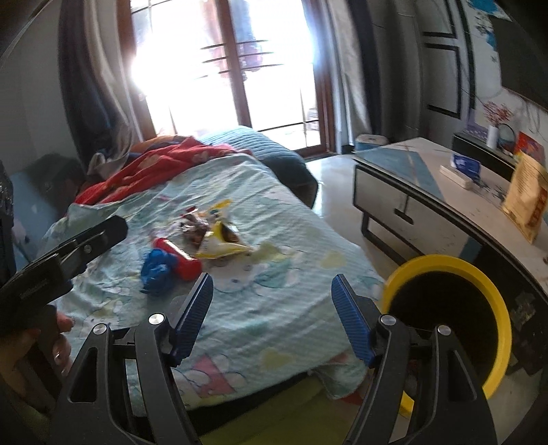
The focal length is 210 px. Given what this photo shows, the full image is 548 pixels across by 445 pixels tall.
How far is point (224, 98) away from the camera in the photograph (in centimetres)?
151.5

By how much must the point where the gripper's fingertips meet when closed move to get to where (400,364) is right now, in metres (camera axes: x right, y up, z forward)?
(0.041, -0.010, -0.081)

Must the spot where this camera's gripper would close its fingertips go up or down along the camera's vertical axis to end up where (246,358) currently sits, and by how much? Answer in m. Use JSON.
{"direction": "down", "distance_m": 0.093}

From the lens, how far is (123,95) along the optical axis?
3.305ft

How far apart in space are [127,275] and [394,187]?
87.0 centimetres

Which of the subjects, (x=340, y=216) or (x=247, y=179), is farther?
(x=340, y=216)

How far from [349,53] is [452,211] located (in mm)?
1610

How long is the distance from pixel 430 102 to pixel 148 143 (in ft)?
8.804

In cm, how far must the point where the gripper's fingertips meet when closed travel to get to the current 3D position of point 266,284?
11.9

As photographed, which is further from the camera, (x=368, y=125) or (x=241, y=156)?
(x=368, y=125)

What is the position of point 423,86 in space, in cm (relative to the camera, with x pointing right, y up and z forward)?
(149.0, 136.9, 132.6)

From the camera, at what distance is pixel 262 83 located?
5.090ft

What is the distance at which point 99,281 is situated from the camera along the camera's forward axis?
27.1 centimetres

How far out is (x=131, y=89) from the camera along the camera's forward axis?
3.585ft

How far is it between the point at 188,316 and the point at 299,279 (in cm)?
17.5

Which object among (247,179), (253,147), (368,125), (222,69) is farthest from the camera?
(368,125)

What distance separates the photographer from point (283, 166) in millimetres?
839

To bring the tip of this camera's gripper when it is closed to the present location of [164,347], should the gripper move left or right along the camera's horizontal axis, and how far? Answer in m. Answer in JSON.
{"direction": "left", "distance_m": 0.042}

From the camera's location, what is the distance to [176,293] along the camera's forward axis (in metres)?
0.243

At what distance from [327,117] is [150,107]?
1.640 m

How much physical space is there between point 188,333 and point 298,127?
211.7 centimetres

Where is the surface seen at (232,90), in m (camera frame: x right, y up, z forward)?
(-0.330, 1.113, 1.472)

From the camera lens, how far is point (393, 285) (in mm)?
259

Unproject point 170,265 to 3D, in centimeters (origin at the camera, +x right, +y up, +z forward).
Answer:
(-13.4, -5.4, 25.1)

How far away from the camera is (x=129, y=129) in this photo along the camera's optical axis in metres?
1.023

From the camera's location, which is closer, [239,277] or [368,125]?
[239,277]

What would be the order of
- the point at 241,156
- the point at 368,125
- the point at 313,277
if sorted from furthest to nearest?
1. the point at 368,125
2. the point at 241,156
3. the point at 313,277
